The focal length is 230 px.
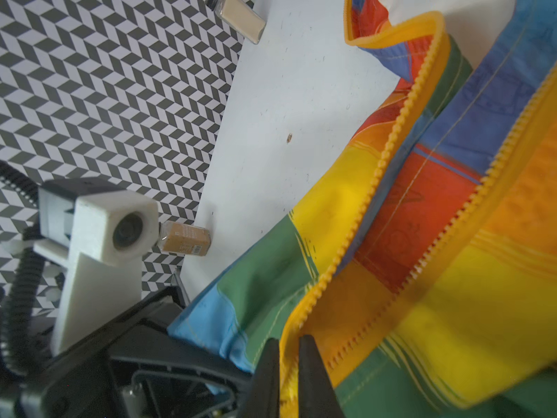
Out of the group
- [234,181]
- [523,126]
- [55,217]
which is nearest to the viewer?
[523,126]

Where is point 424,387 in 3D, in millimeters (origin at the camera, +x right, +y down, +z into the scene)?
(61, 71, 94)

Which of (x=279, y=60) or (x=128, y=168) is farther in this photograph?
(x=128, y=168)

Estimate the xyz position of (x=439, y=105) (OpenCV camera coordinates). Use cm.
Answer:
(8.1, -4.9, 11.9)

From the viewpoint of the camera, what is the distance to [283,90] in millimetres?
388

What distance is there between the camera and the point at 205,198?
621mm

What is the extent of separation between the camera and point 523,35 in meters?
0.110

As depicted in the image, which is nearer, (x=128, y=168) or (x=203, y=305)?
(x=203, y=305)

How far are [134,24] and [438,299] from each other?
2.333 ft

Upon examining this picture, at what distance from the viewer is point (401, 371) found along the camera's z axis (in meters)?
0.099

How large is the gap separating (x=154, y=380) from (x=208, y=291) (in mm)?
54

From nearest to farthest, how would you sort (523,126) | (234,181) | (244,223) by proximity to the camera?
1. (523,126)
2. (244,223)
3. (234,181)

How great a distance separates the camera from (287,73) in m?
0.387

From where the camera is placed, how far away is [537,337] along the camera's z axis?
7.5cm

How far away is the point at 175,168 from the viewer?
0.627 metres

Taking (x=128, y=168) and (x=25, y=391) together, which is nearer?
(x=25, y=391)

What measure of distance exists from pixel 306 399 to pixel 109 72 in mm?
674

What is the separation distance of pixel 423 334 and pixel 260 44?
1.977 ft

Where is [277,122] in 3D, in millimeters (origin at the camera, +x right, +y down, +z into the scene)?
(1, -130, 380)

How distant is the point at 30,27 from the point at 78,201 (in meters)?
0.571

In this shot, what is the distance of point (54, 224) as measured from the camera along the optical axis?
0.124m

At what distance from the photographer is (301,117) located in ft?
1.066

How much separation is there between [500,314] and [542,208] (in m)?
0.039
